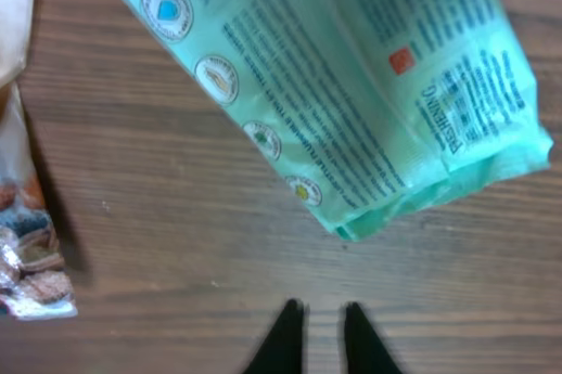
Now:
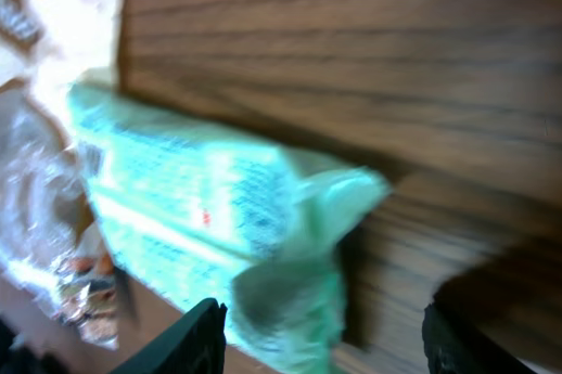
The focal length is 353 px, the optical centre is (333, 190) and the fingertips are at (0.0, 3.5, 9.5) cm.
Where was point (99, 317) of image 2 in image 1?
[39, 272]
